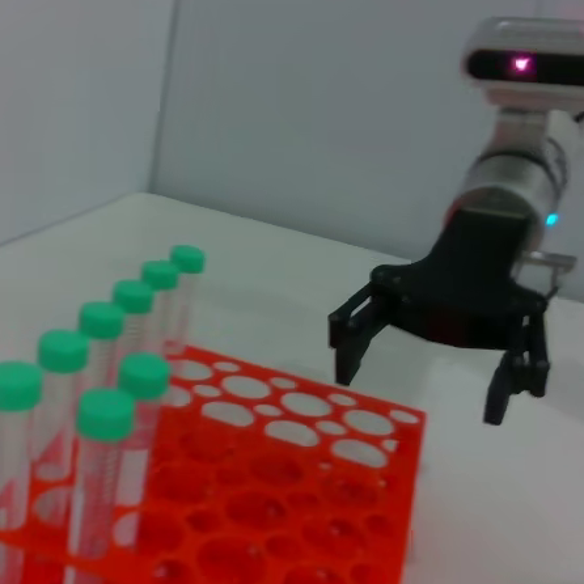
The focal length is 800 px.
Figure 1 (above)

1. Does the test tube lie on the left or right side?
left
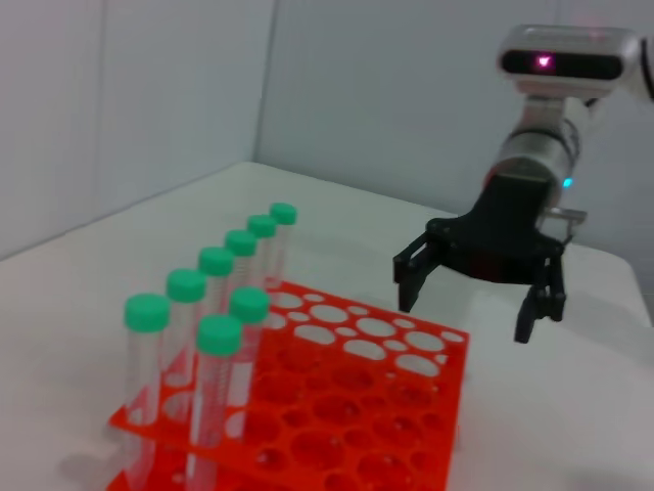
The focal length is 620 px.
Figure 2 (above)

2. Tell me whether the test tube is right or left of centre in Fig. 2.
left
